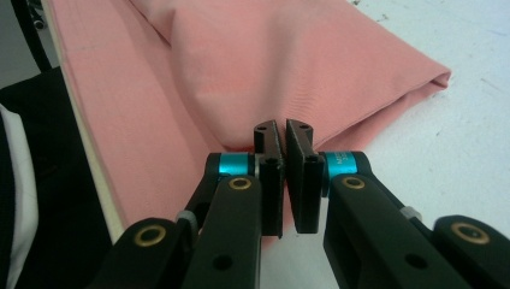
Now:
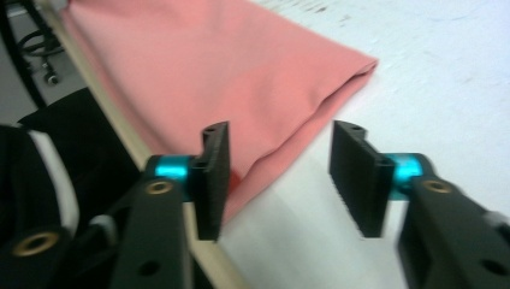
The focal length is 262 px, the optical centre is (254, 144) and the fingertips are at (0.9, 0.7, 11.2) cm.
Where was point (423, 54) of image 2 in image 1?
[480, 82]
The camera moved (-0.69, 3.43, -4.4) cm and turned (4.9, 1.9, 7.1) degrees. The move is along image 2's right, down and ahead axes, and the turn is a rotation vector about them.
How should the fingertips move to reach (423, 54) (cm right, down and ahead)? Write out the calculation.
Same point in image 1: (480, 82)
Lens distortion: small
With the camera's turn undone = (480, 82) rotated by (-4.9, -1.9, -7.1) degrees = (453, 81)
Parallax in x = 453 - 423 = 30 px
Pixels from centre = 453 - 254 = 199 px
Depth = (focal length * move right - pixels from centre * move ahead) / parallax = (262 * (-0.69) - 199 * (-4.4)) / 30 = (-180.78 - (-875.6)) / 30 = 694.82 / 30 = 23.2 cm
Right of the camera = (x - centre x) * depth / focal length = (423 - 254) * 23.2 / 262 = 15.0 cm
Down from the camera = (y - centre y) * depth / focal length = (54 - 144) * 23.2 / 262 = -8.0 cm
Offset = (right, down, depth) - fingertips = (15.0, -8.0, 23.2) - (0.9, 0.7, 11.2) = (14.1, -8.7, 12.0) cm
Between the fingers? no
